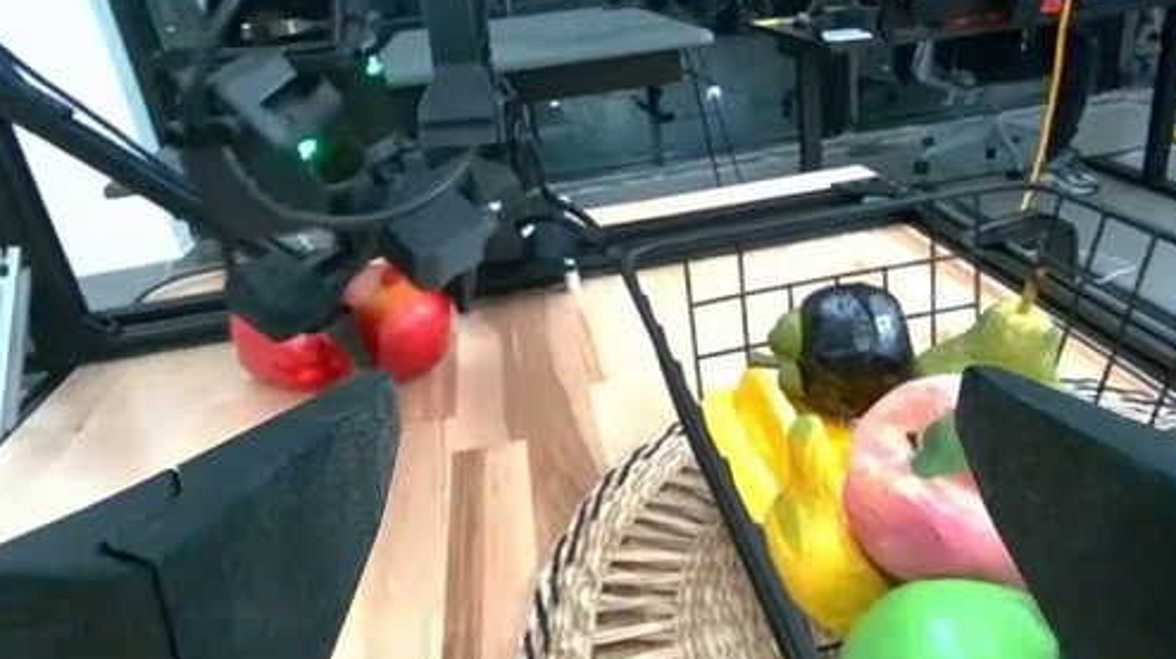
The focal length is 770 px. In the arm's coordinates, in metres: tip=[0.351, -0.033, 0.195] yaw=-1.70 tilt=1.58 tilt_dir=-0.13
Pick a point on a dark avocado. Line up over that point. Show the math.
Dark avocado: pixel (855, 343)
Where the gripper would land: below the image
Gap right in the image ≈ 0.080 m
Gap up in the image ≈ 0.204 m
Image right, in the arm's axes = (cos(yaw), sin(yaw)) = (cos(-1.70), sin(-1.70)) = (-0.129, -0.992)
Image up, in the arm's axes = (-sin(yaw), cos(yaw)) = (0.992, -0.129)
Move = gap right × image right + gap up × image up = 0.080 × (-0.129, -0.992) + 0.204 × (0.992, -0.129) = (0.192, -0.106) m
Target = tip + move = (0.351, -0.033) + (0.192, -0.106) = (0.543, -0.139) m
Distance to move = √(0.192² + (-0.106)²) = 0.219 m
Lined up already (within 0.02 m)? 0.219 ≥ 0.02, so no
